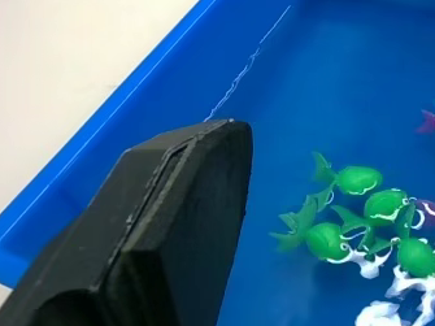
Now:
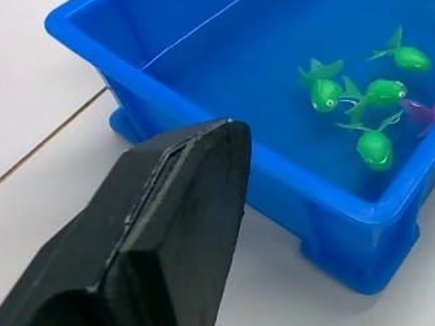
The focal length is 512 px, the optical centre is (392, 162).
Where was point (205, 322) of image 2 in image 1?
on the gripper
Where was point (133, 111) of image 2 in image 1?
hidden
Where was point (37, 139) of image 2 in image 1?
out of view
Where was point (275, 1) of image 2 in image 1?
hidden
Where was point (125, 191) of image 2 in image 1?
on the gripper
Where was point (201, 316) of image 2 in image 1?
on the gripper
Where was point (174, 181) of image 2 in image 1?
on the gripper
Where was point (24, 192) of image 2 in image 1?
out of view
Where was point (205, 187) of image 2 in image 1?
on the gripper
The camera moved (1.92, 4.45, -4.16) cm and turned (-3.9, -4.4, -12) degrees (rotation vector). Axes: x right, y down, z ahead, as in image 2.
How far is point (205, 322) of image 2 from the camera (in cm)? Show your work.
Match in image 1: it moves with the camera, so can't triangulate
Estimated depth ≈ 7.3 cm
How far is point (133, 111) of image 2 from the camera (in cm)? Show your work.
Match in image 1: hidden, so can't triangulate
Estimated depth ≈ 25.3 cm
